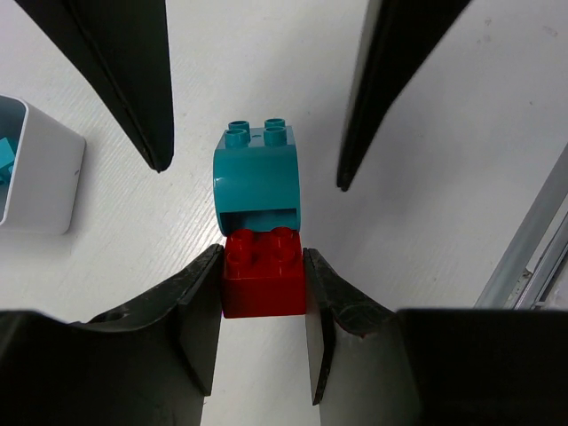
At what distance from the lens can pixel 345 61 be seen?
307mm

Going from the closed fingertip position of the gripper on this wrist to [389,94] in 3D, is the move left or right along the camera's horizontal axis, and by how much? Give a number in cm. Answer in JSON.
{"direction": "right", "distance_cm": 3.4}

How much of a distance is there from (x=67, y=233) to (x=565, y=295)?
1.336ft

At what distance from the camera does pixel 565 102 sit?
0.950ft

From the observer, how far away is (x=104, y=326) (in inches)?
2.53

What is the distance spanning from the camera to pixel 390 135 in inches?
11.65

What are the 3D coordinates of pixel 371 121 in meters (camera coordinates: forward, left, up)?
(0.098, -0.027, 0.027)

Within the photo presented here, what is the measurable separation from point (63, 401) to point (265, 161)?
100mm

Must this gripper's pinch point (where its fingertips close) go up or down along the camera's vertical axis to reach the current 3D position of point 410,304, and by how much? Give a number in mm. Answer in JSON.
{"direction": "down", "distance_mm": 54}

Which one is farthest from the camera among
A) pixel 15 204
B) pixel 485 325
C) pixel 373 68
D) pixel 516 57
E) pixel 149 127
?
pixel 516 57

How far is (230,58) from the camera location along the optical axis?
1.031 feet

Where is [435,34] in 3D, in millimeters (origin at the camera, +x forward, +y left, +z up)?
(75, -34, 40)

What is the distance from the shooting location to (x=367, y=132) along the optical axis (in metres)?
0.102

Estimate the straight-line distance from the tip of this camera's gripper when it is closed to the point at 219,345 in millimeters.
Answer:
166

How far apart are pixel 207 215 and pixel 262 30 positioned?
0.175m

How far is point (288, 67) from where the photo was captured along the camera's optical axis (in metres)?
0.309

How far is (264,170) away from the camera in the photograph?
130 millimetres

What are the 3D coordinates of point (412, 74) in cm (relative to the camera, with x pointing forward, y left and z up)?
(8.5, -3.3, 3.5)

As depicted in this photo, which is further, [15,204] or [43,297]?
[43,297]

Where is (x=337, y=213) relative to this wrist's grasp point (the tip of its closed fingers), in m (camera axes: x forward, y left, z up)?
(0.141, -0.056, 0.019)

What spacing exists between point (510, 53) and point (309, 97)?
17.8 centimetres

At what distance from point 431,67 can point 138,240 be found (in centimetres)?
29.6

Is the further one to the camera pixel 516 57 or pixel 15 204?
pixel 516 57

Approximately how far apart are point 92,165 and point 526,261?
37.9 centimetres

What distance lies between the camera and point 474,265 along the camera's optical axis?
0.913 ft

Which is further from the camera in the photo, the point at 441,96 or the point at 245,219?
the point at 441,96

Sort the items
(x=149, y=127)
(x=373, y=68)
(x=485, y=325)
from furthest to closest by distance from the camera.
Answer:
(x=149, y=127), (x=373, y=68), (x=485, y=325)
